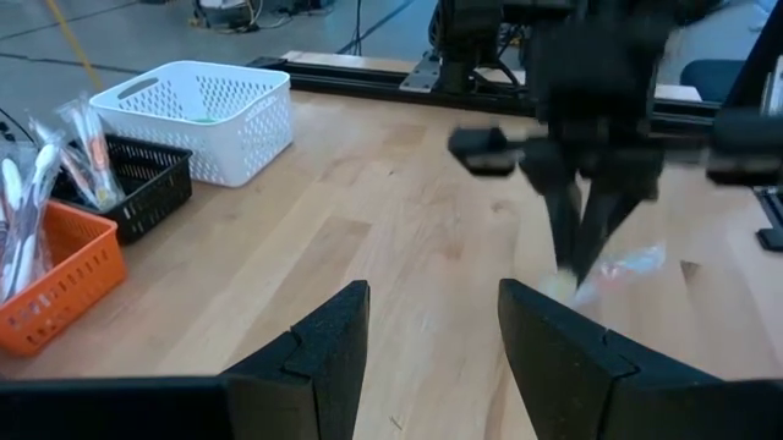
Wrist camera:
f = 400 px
Compute the up-down displacement of the orange basket at 42,311 from the gripper's pointing axis in the end effector's frame. No need to be exact.
Answer: Down: 0.10 m
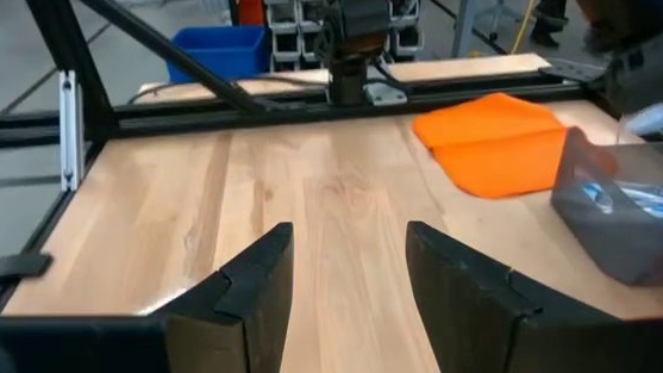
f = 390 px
Compute the up-down displacement of the grey bin at 633,242 from the gripper's pointing axis in the end effector's frame. No need to be exact.
Answer: Down: 0.11 m
